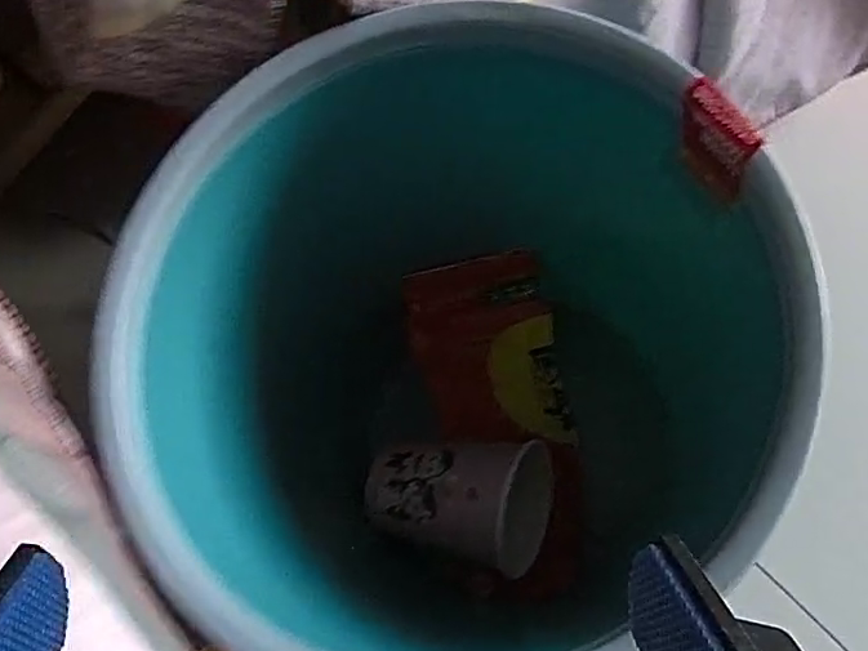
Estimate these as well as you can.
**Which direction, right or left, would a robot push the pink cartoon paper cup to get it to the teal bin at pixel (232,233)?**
left

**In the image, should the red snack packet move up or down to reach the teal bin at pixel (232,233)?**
up

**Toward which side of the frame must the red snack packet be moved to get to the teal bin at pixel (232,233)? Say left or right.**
left

